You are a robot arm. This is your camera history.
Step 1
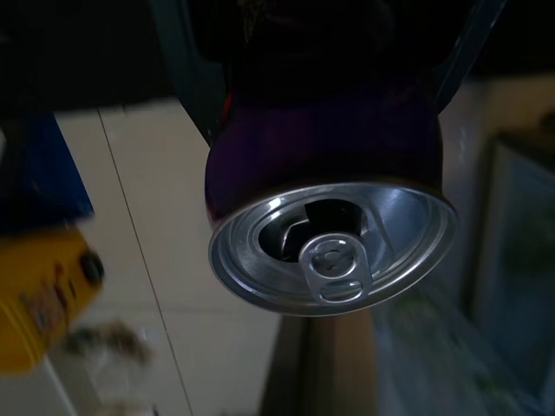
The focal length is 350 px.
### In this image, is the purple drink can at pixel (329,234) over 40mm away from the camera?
Yes.

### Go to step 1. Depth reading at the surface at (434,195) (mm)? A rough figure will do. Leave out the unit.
60

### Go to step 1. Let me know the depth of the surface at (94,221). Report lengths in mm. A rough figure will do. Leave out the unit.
777

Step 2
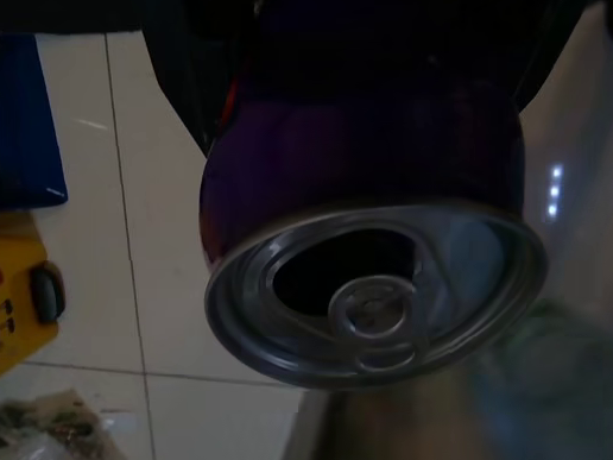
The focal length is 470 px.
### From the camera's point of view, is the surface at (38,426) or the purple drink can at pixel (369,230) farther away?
surface at (38,426)

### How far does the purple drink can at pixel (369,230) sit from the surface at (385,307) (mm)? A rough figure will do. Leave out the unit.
13

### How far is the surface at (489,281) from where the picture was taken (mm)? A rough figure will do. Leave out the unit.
71

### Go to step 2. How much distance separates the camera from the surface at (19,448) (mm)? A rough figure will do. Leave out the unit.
707

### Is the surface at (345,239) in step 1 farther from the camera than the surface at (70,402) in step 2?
No.

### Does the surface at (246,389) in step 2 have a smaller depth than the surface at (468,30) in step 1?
No.

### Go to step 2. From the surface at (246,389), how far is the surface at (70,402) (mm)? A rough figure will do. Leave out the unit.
306

